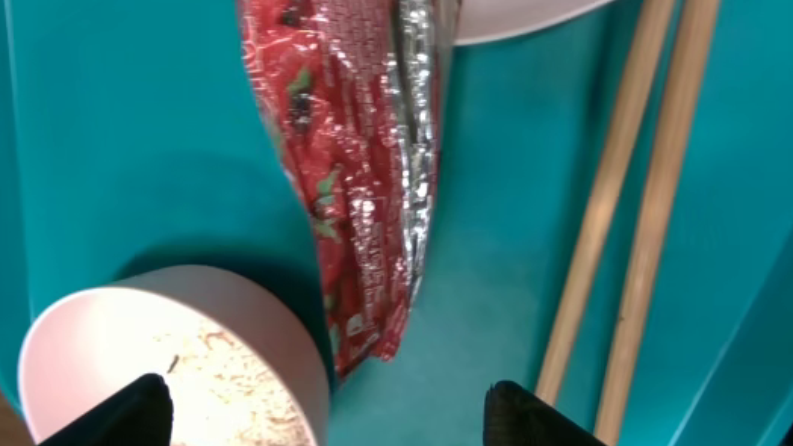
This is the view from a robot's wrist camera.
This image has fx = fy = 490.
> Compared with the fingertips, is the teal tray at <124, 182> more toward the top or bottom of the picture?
Top
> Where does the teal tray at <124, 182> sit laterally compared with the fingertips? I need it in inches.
Left 3.2in
